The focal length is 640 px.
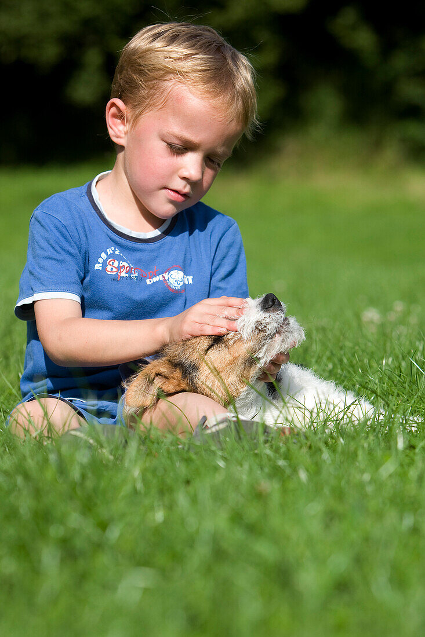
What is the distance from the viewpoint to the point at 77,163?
26.5 m

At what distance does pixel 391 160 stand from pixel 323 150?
2.95 metres

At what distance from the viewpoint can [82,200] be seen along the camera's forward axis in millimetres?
3430

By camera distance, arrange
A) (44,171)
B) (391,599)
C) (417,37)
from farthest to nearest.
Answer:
1. (417,37)
2. (44,171)
3. (391,599)

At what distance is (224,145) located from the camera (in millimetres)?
3264

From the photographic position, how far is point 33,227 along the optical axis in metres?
3.24

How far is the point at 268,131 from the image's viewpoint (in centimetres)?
2934

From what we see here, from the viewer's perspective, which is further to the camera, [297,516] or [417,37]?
[417,37]

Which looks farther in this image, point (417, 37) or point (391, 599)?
point (417, 37)

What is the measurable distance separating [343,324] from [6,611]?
4.05 m

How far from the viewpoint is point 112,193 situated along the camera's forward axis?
353 cm

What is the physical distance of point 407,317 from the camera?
5617 millimetres

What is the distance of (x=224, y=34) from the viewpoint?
91.6ft

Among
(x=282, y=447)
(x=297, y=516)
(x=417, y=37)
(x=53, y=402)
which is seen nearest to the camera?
(x=297, y=516)

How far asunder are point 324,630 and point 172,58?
2769 mm

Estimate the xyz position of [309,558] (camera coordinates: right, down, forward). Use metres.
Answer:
(0.25, 0.62, 1.65)

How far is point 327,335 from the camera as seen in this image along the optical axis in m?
4.67

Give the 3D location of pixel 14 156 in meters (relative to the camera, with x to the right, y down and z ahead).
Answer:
(-8.31, -6.79, 26.80)

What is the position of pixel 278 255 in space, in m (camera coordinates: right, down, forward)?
(1.41, -1.36, 13.79)

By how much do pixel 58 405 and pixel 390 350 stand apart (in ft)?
6.95

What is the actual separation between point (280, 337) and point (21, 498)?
4.39 ft

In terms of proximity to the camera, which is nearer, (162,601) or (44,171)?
(162,601)

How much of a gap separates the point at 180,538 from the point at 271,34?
29939 millimetres
